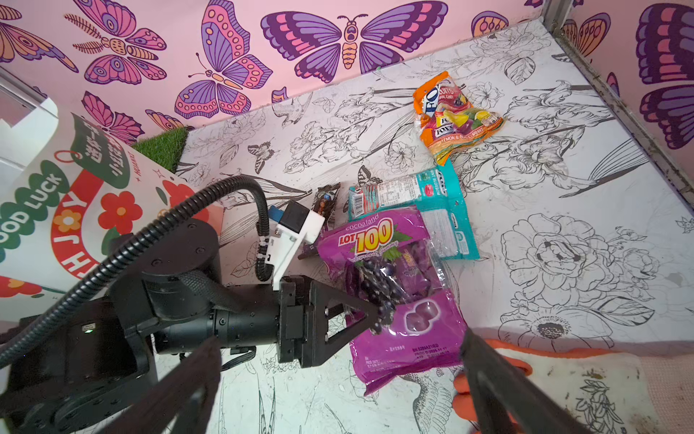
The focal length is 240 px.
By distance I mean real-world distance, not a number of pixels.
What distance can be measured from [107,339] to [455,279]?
0.342 meters

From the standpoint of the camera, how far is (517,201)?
33.1cm

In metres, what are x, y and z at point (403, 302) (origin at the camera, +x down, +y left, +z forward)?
(0.084, -0.062, 0.244)

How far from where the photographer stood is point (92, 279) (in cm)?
12.7

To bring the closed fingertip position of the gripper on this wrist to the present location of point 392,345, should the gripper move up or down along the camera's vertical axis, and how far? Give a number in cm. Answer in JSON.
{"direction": "down", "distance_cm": 7.4}

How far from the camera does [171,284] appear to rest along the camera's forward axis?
0.169 meters

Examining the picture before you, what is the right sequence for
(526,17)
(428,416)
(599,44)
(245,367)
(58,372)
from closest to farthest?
(58,372) → (428,416) → (245,367) → (599,44) → (526,17)

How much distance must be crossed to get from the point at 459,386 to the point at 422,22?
0.602 metres

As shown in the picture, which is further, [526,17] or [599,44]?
[526,17]

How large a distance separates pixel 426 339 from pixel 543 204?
0.236 m

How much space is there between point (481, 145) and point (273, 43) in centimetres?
47.4

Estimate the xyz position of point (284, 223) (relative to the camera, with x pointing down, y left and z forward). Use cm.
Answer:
(1.0, 5.4, 23.6)

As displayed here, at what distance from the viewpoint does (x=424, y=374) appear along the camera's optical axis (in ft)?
0.908

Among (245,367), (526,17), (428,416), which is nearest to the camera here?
(428,416)

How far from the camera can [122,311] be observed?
0.550 feet

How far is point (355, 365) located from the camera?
0.270m

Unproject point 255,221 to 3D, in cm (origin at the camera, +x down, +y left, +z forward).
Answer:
(1.5, 16.1, 45.9)

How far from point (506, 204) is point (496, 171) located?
0.053 meters

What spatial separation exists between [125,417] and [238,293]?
6.44 inches

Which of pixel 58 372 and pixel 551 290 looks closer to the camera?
pixel 58 372

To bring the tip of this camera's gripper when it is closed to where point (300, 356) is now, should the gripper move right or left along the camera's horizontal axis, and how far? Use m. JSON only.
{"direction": "left", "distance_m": 0.035}

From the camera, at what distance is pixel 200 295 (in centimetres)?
18.2

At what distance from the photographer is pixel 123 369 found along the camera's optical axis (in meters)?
0.173

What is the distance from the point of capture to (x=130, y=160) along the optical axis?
0.315m

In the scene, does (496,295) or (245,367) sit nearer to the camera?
(496,295)

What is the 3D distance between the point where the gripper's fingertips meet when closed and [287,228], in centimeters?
15.4

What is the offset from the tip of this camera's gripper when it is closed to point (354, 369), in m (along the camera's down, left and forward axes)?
(0.112, -0.015, 0.176)
